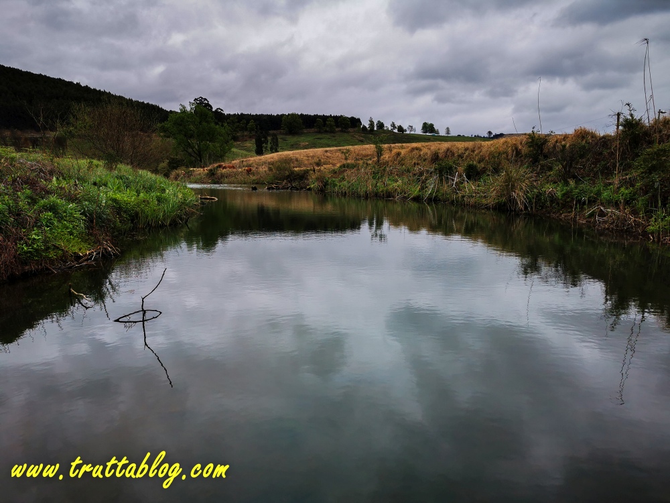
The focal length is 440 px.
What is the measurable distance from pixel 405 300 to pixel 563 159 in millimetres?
17125

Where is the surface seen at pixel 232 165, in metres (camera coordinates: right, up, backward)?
(-12.53, 10.41, -53.59)

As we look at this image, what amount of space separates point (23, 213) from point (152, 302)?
3.58 metres

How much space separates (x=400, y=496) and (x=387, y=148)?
42322mm

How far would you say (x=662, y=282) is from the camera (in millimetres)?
8469

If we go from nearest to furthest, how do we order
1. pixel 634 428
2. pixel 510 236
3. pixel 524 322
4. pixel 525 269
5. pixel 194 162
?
pixel 634 428, pixel 524 322, pixel 525 269, pixel 510 236, pixel 194 162

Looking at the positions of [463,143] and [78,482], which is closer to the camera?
[78,482]

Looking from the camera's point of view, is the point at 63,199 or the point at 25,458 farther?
the point at 63,199

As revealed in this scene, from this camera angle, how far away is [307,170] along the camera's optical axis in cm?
4128

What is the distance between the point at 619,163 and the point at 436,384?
1870 cm

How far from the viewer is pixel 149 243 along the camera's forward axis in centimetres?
1259

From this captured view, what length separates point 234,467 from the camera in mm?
3373

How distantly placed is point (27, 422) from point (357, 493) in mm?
3040

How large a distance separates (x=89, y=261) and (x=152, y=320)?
160 inches

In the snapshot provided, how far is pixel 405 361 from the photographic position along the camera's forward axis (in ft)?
16.7

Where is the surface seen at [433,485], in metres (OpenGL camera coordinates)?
(0.72, -1.70, -3.20)

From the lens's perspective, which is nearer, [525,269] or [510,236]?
[525,269]

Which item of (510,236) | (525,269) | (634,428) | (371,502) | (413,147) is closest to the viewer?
(371,502)

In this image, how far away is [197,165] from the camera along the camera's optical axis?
67812 mm

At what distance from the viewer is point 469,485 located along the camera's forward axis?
10.4 feet

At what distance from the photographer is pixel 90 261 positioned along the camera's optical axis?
9.54 metres

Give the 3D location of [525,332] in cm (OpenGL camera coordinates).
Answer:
(261, -111, -602)

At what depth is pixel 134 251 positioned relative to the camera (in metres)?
11.2
